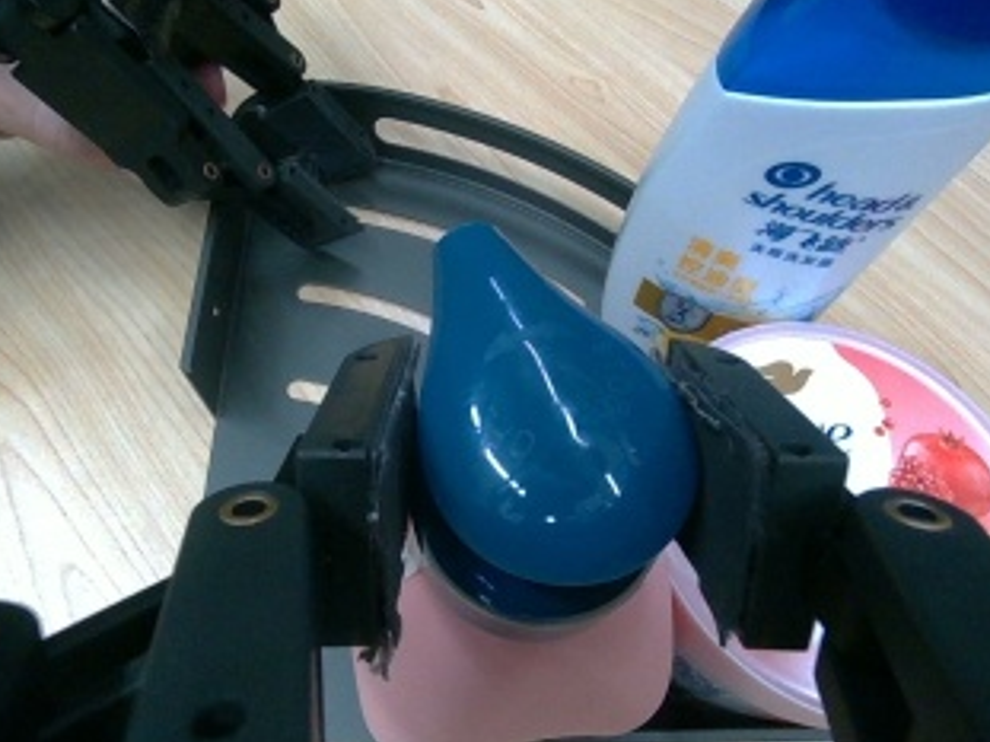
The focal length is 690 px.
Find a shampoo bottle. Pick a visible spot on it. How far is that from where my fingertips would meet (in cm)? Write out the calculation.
Where the fingertips would meet: at (524, 418), depth ~ 11.2 cm
Shampoo bottle: at (867, 81), depth ~ 12.3 cm
Ahead = object depth - fingertip depth = 12.3 - 11.2 = 1.1 cm
Right of the fingertips ~ 6.2 cm
Down from the fingertips ~ -5.9 cm
Total distance = sqrt(ahead**2 + right**2 + down**2) = sqrt(1.1**2 + 6.2**2 + (-5.9)**2) = 8.6 cm
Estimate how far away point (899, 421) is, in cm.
17.0
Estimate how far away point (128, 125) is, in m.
0.190
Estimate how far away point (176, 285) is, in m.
0.262
